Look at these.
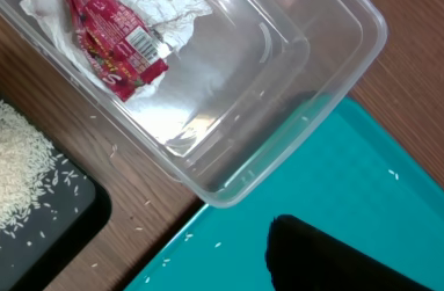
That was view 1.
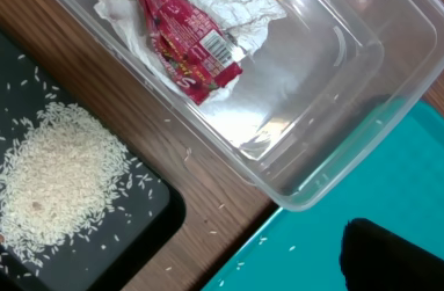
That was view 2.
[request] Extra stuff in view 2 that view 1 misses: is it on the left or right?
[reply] left
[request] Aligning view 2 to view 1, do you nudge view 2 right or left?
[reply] left
